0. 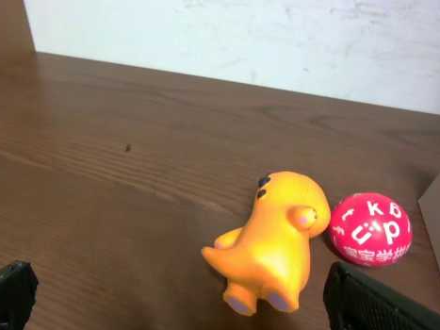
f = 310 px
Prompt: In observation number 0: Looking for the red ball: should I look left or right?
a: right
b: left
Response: a

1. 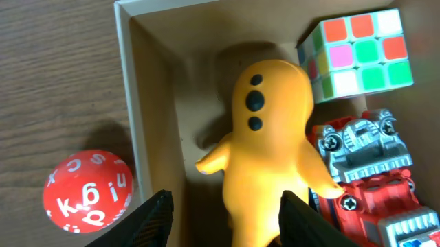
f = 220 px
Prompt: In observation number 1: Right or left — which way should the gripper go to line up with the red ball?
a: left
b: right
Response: a

